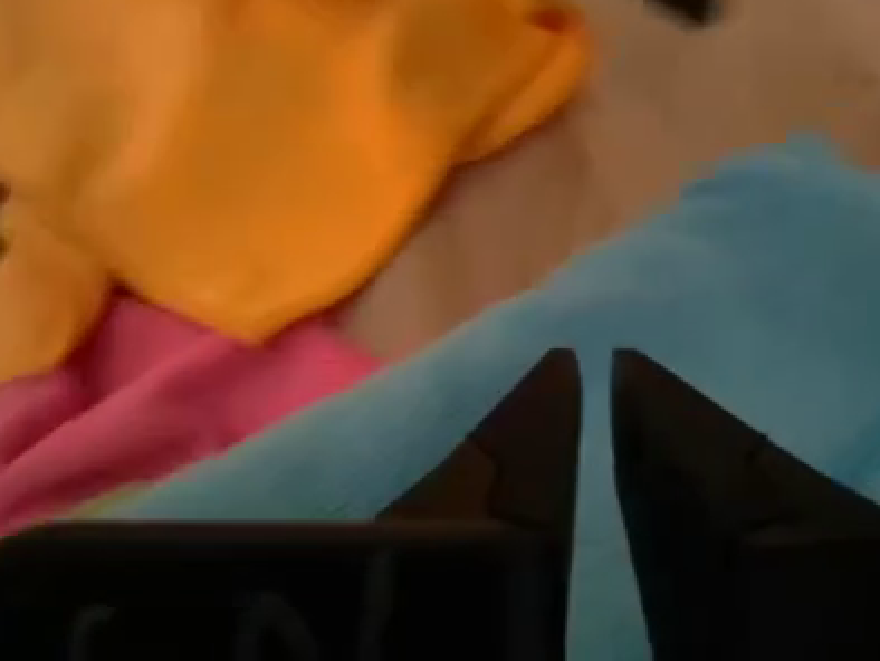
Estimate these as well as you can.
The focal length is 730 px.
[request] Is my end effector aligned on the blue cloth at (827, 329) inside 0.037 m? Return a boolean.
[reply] False
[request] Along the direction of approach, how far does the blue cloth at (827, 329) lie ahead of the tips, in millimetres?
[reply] 53
